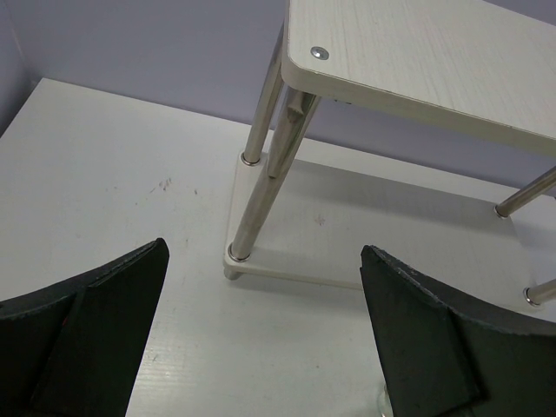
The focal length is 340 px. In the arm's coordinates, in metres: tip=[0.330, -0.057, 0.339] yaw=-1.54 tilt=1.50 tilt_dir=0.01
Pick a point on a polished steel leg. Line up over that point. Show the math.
Polished steel leg: at (300, 104)
Where the gripper would land: (197, 375)
Offset right in the picture: about 0.023 m
Offset up in the picture: about 0.115 m
Picture right, in the arm's axes = (cos(yaw), sin(yaw)) = (cos(-1.54), sin(-1.54)) = (0.031, -1.000)
Picture up, in the arm's axes = (-sin(yaw), cos(yaw)) = (1.000, 0.031)
Move = offset right * picture right + offset up * picture up = 0.023 * (0.031, -1.000) + 0.115 * (1.000, 0.031) = (0.116, -0.019) m
Goal = tip + move = (0.330, -0.057) + (0.116, -0.019) = (0.446, -0.076) m
Distance to move = sqrt(0.116^2 + (-0.019)^2) = 0.118 m
Already lined up (within 0.02 m)? 0.118 >= 0.02, so no
